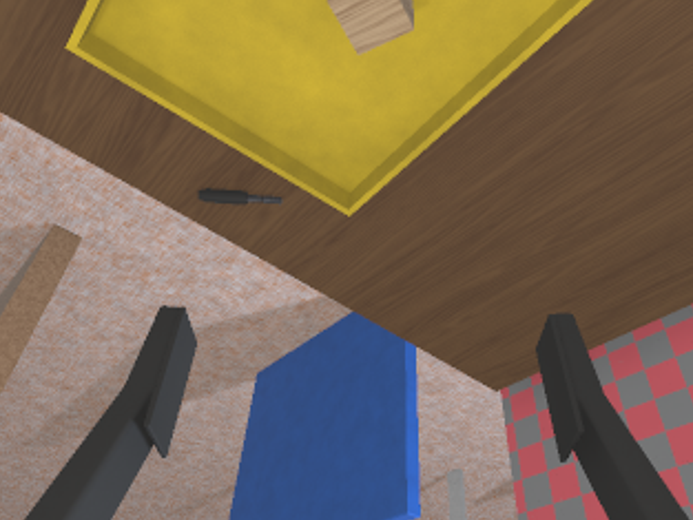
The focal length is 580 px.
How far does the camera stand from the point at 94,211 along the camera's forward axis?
1741 mm

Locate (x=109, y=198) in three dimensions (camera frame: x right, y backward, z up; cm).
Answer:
(-66.8, -169.6, 18.6)

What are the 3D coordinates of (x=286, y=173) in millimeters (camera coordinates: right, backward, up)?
(-45, -457, 70)

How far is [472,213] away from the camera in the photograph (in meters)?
0.509

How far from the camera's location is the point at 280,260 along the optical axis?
57.3 centimetres

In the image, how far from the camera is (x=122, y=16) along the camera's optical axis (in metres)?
0.391

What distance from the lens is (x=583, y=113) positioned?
424 mm

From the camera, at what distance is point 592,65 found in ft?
1.291

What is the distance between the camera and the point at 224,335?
2.191 m

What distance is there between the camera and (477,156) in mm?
461
